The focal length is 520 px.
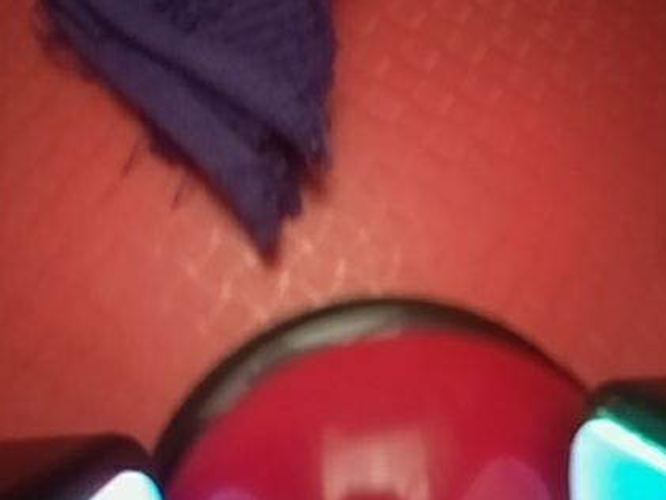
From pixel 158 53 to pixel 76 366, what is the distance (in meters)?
0.063

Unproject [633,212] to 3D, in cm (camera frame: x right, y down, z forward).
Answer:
(6.9, -0.9, 11.5)

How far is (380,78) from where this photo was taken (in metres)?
0.120

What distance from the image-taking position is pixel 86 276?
0.350 ft

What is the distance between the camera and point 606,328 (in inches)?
4.26

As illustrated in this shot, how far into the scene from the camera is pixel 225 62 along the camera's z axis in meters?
0.102

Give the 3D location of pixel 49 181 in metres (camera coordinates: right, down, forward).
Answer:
(-0.059, -0.014, 0.111)

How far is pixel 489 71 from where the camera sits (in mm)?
122

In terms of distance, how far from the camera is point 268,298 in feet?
0.351

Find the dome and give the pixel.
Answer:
[385,497]

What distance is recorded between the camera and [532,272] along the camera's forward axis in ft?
0.362

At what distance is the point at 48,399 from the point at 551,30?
0.455 feet

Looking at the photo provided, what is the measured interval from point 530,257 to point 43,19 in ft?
0.399

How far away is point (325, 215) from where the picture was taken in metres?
0.111
